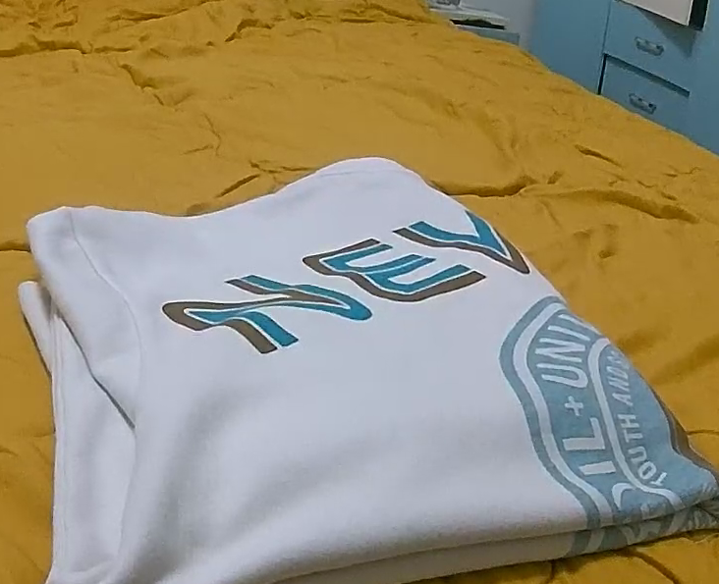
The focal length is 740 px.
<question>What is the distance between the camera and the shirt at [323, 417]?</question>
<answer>I'd estimate 24.2 centimetres.</answer>
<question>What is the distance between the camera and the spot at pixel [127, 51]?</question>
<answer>I'd estimate 95.6 centimetres.</answer>
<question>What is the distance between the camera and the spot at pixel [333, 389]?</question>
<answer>I'd estimate 25.9 centimetres.</answer>
